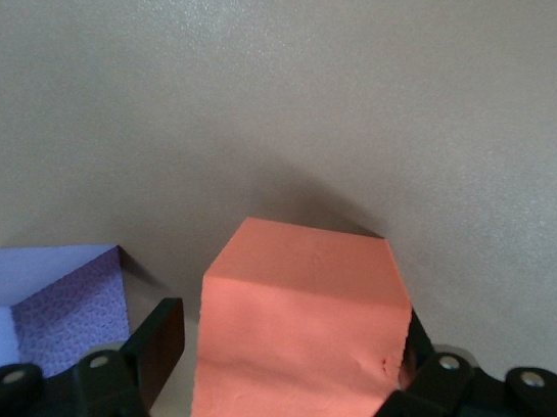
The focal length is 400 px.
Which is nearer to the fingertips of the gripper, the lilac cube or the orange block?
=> orange block
